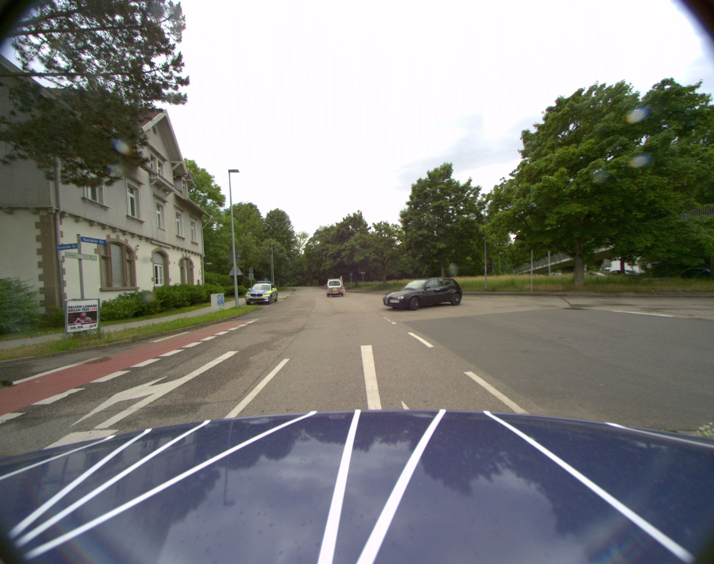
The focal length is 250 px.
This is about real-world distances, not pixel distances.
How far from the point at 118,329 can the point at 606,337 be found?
15936 millimetres

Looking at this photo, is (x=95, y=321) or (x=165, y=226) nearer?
(x=95, y=321)

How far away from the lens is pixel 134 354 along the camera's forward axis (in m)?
6.53

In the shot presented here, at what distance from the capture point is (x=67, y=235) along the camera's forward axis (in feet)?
35.5

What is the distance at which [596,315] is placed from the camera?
8757mm

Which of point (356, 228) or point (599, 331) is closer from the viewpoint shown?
point (599, 331)

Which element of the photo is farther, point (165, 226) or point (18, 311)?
point (165, 226)

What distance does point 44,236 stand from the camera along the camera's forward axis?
9.97m

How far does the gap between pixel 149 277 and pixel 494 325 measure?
799 inches

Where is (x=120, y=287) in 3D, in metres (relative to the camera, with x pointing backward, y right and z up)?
(-14.13, -13.41, -0.18)

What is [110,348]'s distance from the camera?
7.14 m

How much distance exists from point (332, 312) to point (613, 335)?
10.1 m

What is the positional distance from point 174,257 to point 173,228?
230 cm

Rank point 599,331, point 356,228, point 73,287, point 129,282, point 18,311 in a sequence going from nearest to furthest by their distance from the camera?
1. point 599,331
2. point 18,311
3. point 73,287
4. point 129,282
5. point 356,228

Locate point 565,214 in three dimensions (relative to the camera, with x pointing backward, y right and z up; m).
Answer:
(-14.29, 11.78, 3.97)

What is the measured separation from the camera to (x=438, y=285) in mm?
12060

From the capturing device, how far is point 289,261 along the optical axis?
5423cm

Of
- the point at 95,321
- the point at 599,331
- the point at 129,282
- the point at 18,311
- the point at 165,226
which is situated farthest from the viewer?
the point at 165,226

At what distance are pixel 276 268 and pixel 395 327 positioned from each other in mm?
47160

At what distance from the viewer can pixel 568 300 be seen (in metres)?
14.0

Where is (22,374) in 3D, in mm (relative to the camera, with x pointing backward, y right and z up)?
(-5324, -7141, -1899)

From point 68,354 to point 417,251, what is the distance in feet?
74.0

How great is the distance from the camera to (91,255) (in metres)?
12.0
